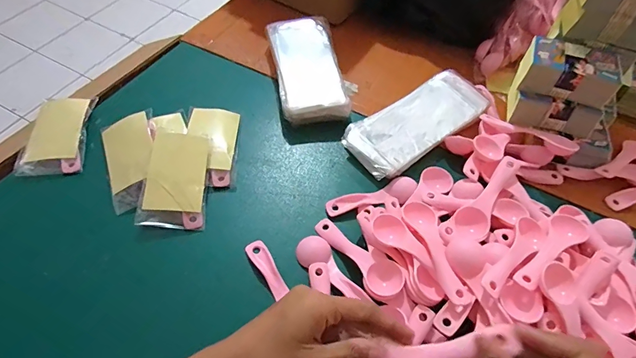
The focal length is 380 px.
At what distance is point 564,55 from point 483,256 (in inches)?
10.03

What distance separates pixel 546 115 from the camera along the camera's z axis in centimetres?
45.3

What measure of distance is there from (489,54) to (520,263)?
0.338 m

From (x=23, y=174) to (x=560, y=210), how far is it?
60.4cm

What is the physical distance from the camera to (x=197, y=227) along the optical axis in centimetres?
41.5

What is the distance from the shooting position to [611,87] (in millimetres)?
418

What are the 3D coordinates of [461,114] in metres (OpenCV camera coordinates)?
(0.184, -0.082, 0.492)

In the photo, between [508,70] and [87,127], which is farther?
[508,70]

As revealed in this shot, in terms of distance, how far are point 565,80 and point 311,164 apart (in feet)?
0.990

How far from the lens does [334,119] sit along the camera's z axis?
49.6 centimetres

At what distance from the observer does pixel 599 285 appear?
0.357 metres

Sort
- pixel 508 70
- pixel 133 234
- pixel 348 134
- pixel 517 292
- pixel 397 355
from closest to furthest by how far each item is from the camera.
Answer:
pixel 397 355, pixel 517 292, pixel 133 234, pixel 348 134, pixel 508 70

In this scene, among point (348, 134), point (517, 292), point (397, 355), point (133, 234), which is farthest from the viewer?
point (348, 134)

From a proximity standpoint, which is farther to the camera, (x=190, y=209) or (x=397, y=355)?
(x=190, y=209)

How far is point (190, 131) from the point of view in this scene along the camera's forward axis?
463 mm

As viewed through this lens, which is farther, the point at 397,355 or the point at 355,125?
the point at 355,125

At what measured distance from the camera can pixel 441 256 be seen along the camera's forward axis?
0.372 meters

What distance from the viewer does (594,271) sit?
1.176 feet

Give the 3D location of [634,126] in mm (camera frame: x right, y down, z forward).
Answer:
(444, -73, 538)

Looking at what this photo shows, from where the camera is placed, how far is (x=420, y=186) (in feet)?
1.463

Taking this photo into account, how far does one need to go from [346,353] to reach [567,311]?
21.2cm

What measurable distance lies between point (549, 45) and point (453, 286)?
307 mm

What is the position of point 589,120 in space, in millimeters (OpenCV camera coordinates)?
(316, -68, 447)
